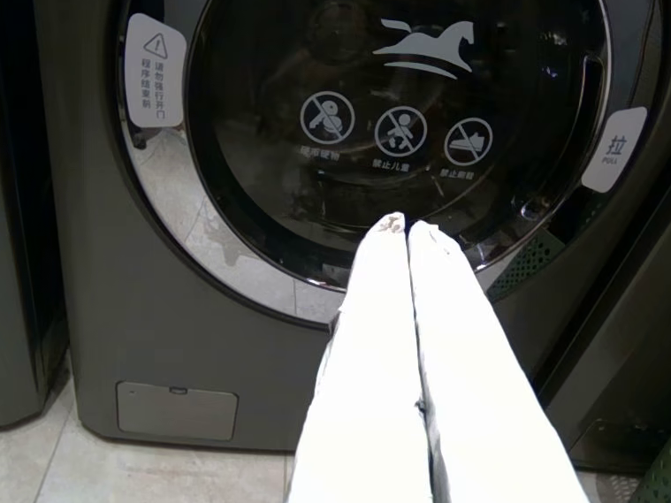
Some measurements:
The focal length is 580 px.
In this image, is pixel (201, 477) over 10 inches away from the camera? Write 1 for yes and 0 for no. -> 1
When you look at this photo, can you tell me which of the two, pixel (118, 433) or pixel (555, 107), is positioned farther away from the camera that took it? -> Pixel (118, 433)
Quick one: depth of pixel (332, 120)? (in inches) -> Roughly 22.7 inches
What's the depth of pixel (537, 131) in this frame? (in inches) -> Roughly 23.9 inches
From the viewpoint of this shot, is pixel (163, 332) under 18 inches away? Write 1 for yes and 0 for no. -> 0
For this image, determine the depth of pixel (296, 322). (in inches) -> Roughly 27.9 inches
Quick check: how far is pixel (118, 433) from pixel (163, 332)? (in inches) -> Roughly 9.0 inches
